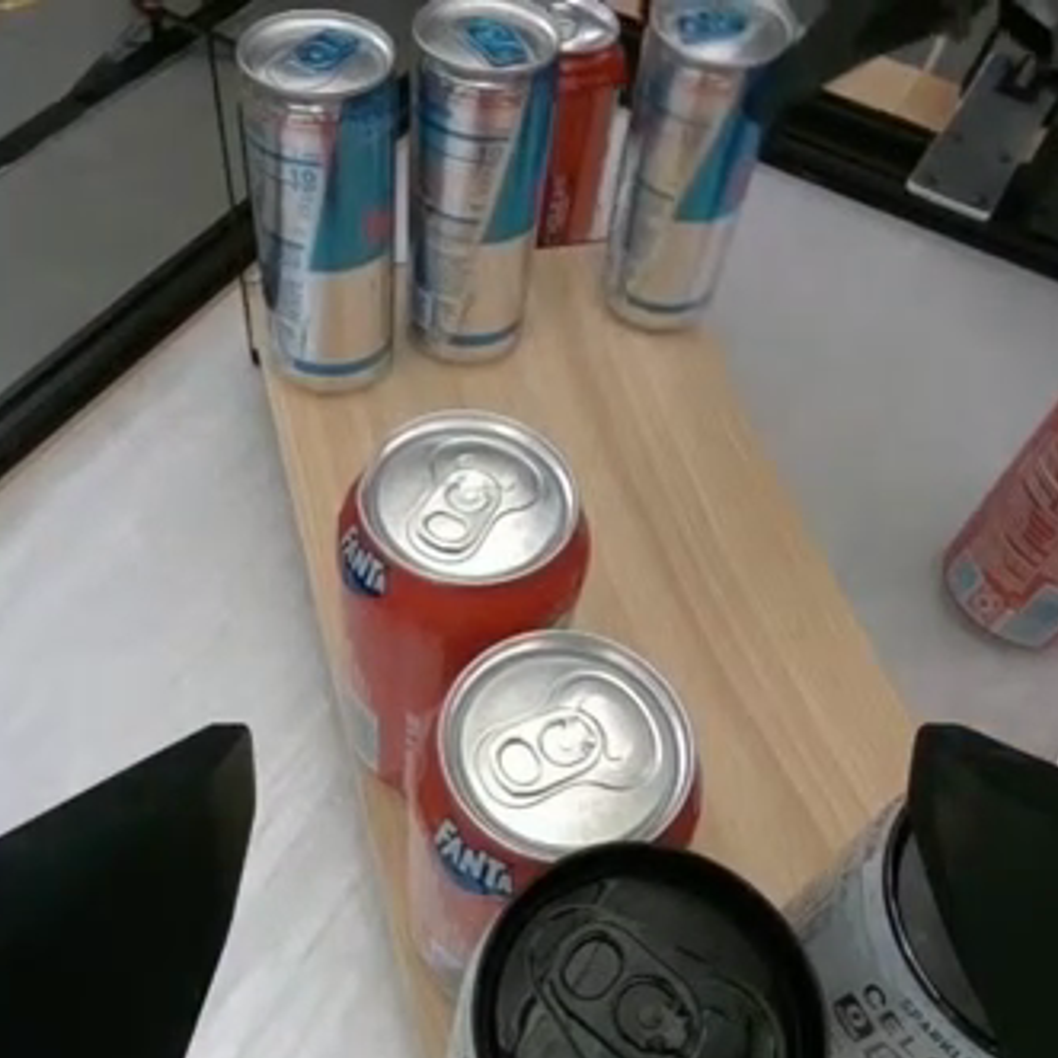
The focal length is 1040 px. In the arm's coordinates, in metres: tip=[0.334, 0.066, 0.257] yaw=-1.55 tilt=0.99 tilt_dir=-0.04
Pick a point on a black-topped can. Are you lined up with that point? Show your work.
Black-topped can: at (637, 998)
Going straight down, the gripper lands at: (505, 951)
Error right in the picture ~ 0.020 m
Error up in the picture ~ -0.006 m
Picture right, in the arm's axes = (cos(yaw), sin(yaw)) = (cos(-1.55), sin(-1.55)) = (0.021, -1.000)
Picture up, in the arm's axes = (-sin(yaw), cos(yaw)) = (1.000, 0.021)
Move = error right * picture right + error up * picture up = 0.020 * (0.021, -1.000) + (-0.006) * (1.000, 0.021) = (-0.006, -0.020) m
Goal = tip + move = (0.334, 0.066) + (-0.006, -0.020) = (0.328, 0.046) m
Distance to move = sqrt((-0.006)**2 + (-0.020)**2) = 0.021 m
Lined up (within 0.02 m)? 0.021 >= 0.02, so no
